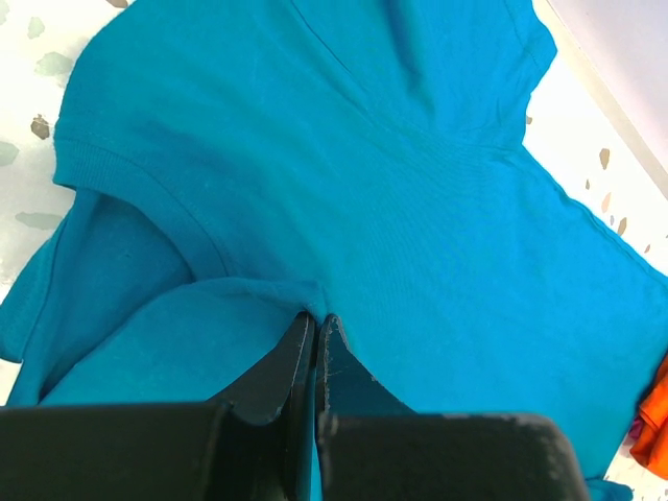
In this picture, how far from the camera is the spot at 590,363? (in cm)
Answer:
40.0 centimeters
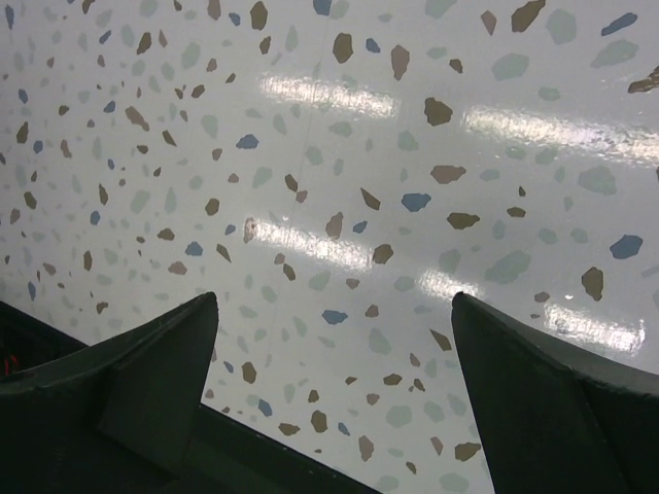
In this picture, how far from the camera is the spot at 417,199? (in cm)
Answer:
26.3 centimeters
